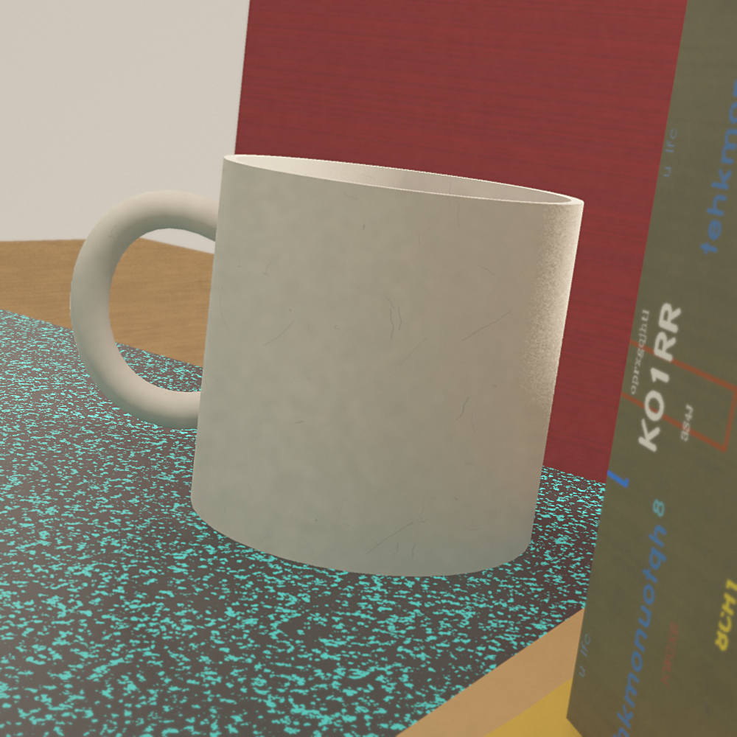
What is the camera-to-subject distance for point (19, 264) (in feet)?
16.534

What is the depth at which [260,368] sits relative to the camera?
0.949 feet

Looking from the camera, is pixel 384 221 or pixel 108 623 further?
pixel 384 221

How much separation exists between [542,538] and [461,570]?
41 millimetres

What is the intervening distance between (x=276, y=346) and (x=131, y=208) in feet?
0.196

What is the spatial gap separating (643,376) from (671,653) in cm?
4.4

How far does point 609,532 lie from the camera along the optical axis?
21.1cm

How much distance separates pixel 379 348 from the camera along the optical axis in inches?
10.94

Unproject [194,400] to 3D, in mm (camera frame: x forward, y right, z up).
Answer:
(325, -45, -8)

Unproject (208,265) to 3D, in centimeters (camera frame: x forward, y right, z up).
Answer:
(567.0, -72.8, 46.7)

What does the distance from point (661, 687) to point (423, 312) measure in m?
0.109

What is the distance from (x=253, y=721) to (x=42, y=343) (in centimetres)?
29.7

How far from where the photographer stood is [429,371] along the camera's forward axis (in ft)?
0.919

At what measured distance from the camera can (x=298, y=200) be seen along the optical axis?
27.8 centimetres

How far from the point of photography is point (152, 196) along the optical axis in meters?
0.315

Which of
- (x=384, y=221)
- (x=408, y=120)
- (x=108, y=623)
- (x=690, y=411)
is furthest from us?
(x=408, y=120)

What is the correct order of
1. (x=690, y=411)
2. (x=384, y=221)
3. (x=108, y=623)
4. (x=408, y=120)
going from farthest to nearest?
1. (x=408, y=120)
2. (x=384, y=221)
3. (x=108, y=623)
4. (x=690, y=411)

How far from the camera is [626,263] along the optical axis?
66.7cm

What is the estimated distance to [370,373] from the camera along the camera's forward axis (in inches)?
10.99

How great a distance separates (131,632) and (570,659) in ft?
0.286

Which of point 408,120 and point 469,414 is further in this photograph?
point 408,120

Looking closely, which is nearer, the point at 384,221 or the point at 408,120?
the point at 384,221

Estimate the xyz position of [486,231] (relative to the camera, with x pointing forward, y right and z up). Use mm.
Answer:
(276, 26, 30)
